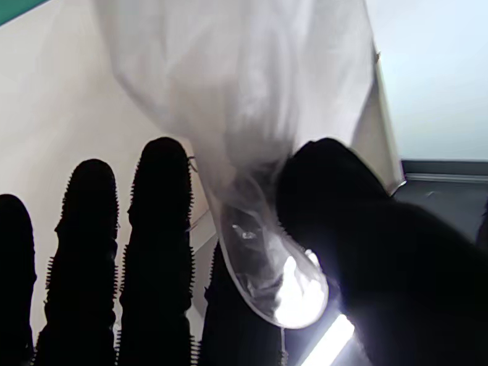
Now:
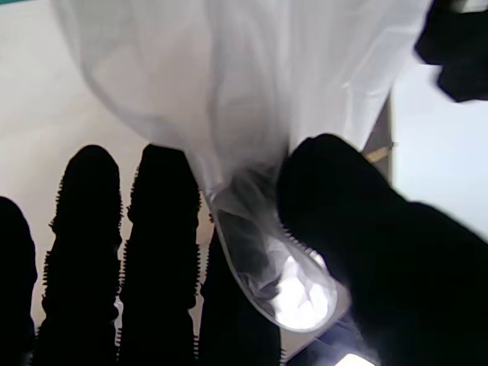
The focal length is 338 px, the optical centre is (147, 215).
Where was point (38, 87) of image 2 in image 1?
[13, 105]
